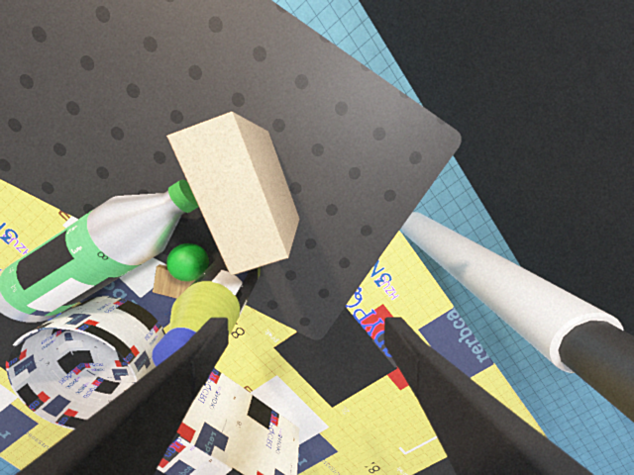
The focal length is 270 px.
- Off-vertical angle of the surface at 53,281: 79°
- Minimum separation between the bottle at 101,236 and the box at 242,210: 43 mm
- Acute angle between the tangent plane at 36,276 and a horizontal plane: 10°
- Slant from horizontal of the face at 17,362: 89°
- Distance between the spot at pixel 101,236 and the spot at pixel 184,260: 74 mm
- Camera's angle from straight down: 16°
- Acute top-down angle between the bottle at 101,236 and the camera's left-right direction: 30°
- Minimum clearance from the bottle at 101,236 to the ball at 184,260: 7 mm
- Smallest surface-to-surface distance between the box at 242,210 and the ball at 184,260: 68 mm
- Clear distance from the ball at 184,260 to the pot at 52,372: 82 mm
